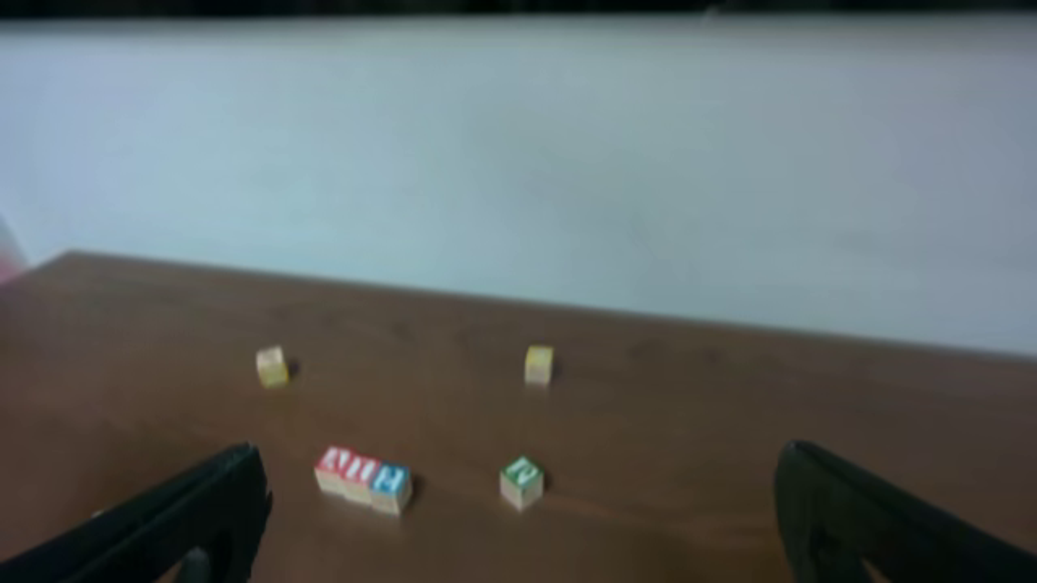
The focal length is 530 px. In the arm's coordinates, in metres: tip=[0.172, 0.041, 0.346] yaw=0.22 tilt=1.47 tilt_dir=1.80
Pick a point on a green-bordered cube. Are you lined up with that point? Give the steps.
Green-bordered cube: at (520, 476)
Going straight down, the gripper lands: below the image
Offset right in the image ≈ -0.011 m
Offset up in the image ≈ 0.270 m
Image right, in the arm's axes = (cos(yaw), sin(yaw)) = (cos(0.22), sin(0.22)) = (0.976, 0.218)
Image up, in the arm's axes = (-sin(yaw), cos(yaw)) = (-0.218, 0.976)
Move = offset right · image right + offset up · image up = -0.011 · (0.976, 0.218) + 0.270 · (-0.218, 0.976) = (-0.070, 0.261) m
Goal = tip + move = (0.172, 0.041) + (-0.070, 0.261) = (0.102, 0.302) m
Length of the move = √((-0.070)² + 0.261²) = 0.270 m
Lined up (within 0.02 m)? 0.270 ≥ 0.02, so no
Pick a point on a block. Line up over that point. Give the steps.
Block: at (391, 485)
Going straight down, the gripper lands: below the image
Offset right in the image ≈ -0.130 m
Offset up in the image ≈ 0.262 m
Image right, in the arm's axes = (cos(yaw), sin(yaw)) = (cos(0.22), sin(0.22)) = (0.976, 0.218)
Image up, in the arm's axes = (-sin(yaw), cos(yaw)) = (-0.218, 0.976)
Move = offset right · image right + offset up · image up = -0.130 · (0.976, 0.218) + 0.262 · (-0.218, 0.976) = (-0.184, 0.227) m
Goal = tip + move = (0.172, 0.041) + (-0.184, 0.227) = (-0.012, 0.268) m
Length of the move = √((-0.184)² + 0.227²) = 0.292 m
Lined up already (within 0.02 m)? 0.292 ≥ 0.02, so no
